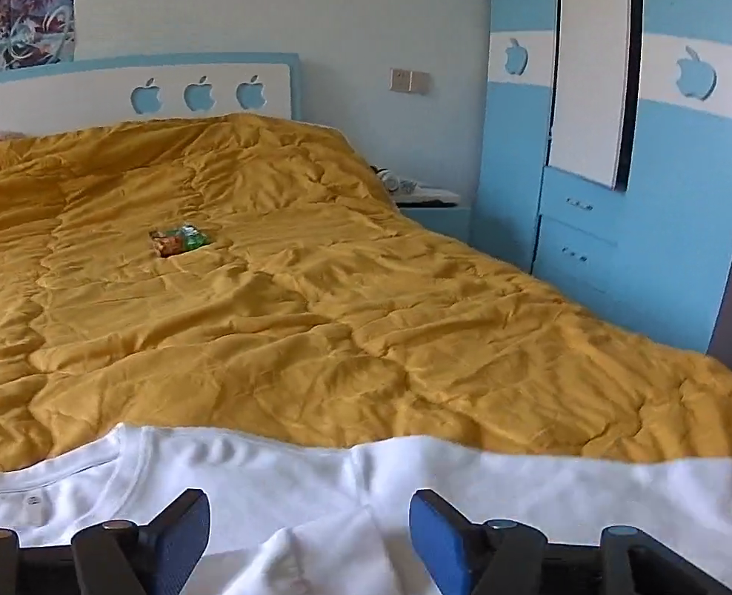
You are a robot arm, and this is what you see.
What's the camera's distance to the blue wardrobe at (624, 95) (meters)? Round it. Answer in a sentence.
Seen from the camera, the blue wardrobe at (624, 95) lies at a depth of 1.45 meters.
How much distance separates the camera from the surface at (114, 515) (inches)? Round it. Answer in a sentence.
The camera is separated from the surface at (114, 515) by 12 inches.
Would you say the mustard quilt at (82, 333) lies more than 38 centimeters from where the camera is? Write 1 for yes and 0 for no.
1
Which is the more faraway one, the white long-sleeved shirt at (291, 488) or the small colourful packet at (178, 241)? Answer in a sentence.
Of the white long-sleeved shirt at (291, 488) and the small colourful packet at (178, 241), the more remote from the camera is the small colourful packet.
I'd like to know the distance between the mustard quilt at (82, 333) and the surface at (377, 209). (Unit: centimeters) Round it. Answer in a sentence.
The direct distance between the mustard quilt at (82, 333) and the surface at (377, 209) works out to 87 centimeters.
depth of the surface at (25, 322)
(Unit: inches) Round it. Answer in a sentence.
The surface at (25, 322) appears at a camera distance of 24 inches.
